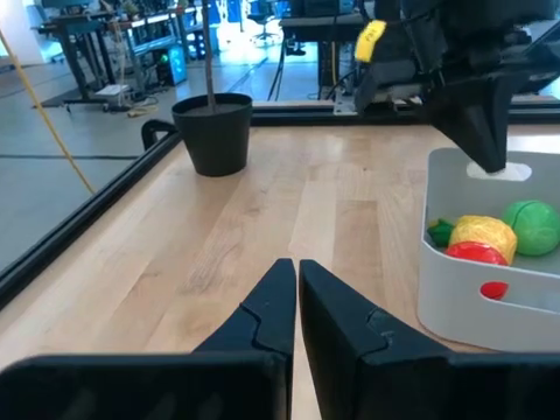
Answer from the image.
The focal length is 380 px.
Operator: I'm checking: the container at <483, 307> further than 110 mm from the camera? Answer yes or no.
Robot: Yes
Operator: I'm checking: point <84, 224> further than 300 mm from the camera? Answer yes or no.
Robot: Yes
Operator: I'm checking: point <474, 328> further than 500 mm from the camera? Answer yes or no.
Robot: No
